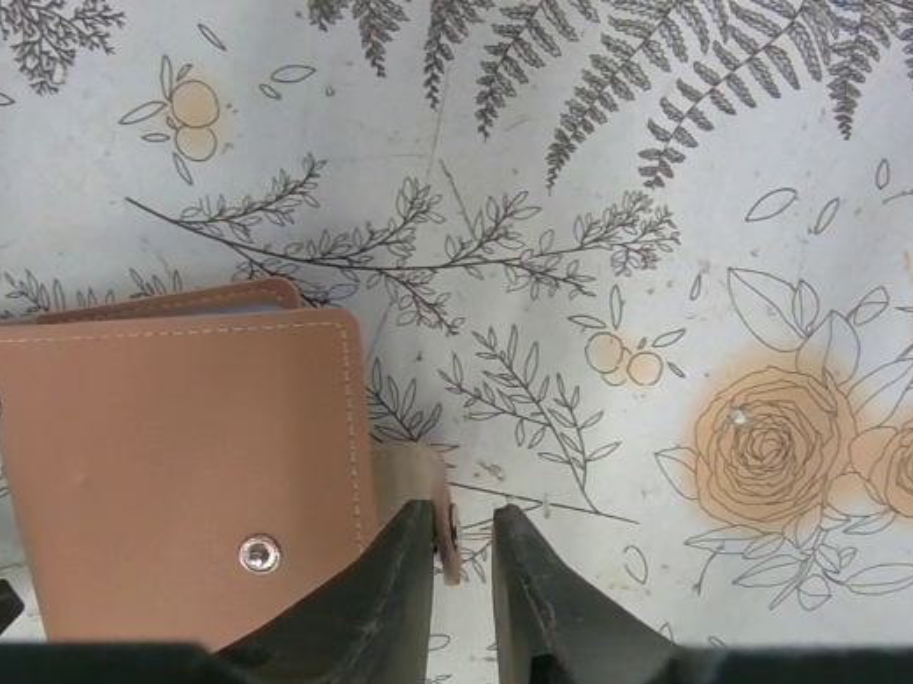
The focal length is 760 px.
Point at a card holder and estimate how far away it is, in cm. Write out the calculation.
Pixel: (176, 402)
Endpoints: (12, 500), (368, 443)
Span in pixels = √((368 − 12)² + (500 − 443)²) = 361 px
Actual span ≈ 7.8 cm
Distance = focal length × actual span ÷ span in pixels = 760 × 7.8 ÷ 361 = 16.4 cm
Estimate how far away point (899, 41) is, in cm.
16.4
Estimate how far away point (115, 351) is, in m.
0.155
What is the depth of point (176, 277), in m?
0.170
